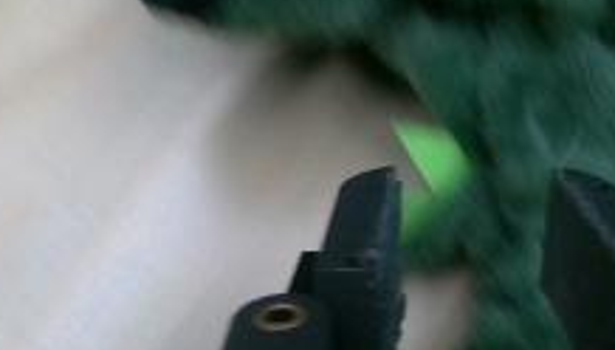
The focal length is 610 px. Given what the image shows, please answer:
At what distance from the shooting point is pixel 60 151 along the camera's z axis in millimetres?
169

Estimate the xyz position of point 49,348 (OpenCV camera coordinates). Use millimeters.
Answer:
(-57, 39, 150)

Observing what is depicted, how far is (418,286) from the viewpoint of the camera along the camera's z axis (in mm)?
152

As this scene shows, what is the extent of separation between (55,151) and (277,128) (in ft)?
0.18

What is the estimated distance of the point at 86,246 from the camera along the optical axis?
15.9 centimetres

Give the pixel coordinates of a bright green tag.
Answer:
[430,170]

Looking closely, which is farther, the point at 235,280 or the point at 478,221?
the point at 235,280

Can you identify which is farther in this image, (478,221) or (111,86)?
(111,86)

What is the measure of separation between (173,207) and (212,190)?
0.01 meters

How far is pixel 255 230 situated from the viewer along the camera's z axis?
159mm

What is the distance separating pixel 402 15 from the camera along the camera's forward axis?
6.19 inches

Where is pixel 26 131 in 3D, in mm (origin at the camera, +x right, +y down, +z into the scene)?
(-70, -11, 172)

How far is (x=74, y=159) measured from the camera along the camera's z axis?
0.552 ft

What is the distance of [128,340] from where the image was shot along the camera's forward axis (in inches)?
5.89

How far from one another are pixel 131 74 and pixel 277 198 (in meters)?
0.05

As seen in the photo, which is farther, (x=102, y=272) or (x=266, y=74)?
(x=266, y=74)

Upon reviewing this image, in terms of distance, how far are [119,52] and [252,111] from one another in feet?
0.13

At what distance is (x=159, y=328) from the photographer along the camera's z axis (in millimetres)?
150
